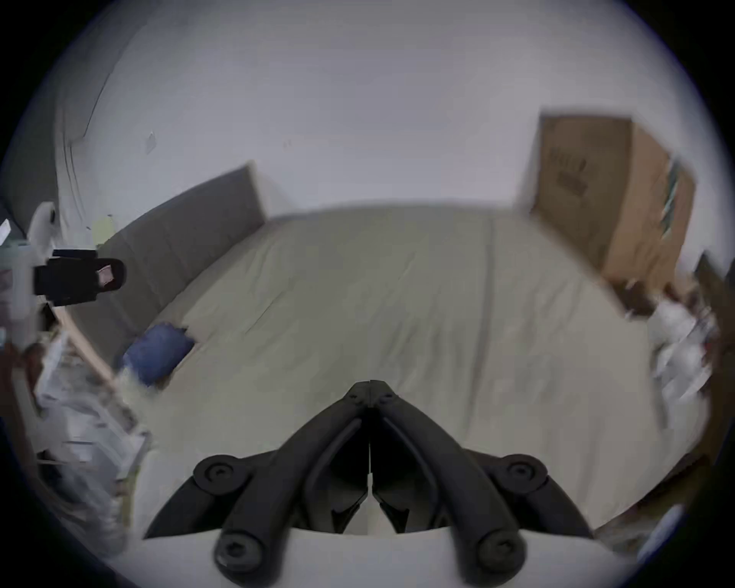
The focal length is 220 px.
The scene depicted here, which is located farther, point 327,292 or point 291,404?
point 327,292

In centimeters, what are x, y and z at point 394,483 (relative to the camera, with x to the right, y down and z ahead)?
(1.1, 7.5, 6.5)

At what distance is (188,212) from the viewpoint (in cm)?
68.3

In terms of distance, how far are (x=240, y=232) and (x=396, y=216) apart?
80.6 centimetres

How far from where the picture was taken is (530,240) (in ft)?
2.085

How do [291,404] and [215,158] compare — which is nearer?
[291,404]

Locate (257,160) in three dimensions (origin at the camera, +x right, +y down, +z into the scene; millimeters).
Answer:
(-633, -775, 998)

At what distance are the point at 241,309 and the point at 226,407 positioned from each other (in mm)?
291

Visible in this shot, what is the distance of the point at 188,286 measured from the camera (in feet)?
2.330

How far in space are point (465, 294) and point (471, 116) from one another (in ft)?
2.784

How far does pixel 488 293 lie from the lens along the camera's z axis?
1.500 feet

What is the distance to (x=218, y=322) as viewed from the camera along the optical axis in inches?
19.58

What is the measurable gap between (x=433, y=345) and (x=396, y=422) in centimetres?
32.6

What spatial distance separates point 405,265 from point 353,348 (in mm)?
294

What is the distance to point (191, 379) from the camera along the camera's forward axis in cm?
35.0

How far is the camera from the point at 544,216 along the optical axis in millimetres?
735

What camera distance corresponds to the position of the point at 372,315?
1.484 feet

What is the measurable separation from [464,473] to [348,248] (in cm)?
70.8

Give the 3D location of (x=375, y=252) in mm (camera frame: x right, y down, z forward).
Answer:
(26, -130, 664)

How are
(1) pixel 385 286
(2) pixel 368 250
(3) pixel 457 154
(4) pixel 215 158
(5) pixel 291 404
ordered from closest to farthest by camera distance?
(5) pixel 291 404 < (1) pixel 385 286 < (2) pixel 368 250 < (3) pixel 457 154 < (4) pixel 215 158

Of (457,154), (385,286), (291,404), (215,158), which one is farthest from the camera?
(215,158)

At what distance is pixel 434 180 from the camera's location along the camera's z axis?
0.919m

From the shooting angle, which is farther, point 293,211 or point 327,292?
point 293,211
